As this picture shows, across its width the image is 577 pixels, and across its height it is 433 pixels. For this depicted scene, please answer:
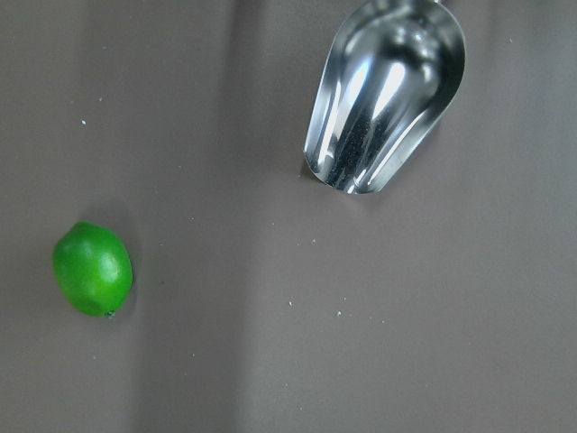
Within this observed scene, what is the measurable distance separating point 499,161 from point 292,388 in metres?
0.25

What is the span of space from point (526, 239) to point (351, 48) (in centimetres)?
20.6

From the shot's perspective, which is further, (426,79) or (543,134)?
(543,134)

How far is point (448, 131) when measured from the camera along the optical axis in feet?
1.10

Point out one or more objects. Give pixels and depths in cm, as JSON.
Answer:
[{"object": "metal scoop", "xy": [383, 99], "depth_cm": 31.3}]

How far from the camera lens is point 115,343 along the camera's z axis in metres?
0.35

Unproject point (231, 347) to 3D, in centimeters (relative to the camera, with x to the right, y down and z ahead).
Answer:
(-4.8, 10.9, 34.4)

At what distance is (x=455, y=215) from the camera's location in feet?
1.11

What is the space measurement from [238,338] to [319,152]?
6.52 inches

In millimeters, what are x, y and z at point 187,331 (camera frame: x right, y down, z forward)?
(-84, 96, 344)

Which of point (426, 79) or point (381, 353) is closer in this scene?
point (426, 79)

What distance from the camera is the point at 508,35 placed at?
1.095 ft

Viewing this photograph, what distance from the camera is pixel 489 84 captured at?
1.098 ft

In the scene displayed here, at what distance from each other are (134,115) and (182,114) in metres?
0.04

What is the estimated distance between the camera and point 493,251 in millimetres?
337

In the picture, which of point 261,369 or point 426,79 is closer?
point 426,79

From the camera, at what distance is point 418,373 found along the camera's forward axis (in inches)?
13.42

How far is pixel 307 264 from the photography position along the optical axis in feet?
1.12
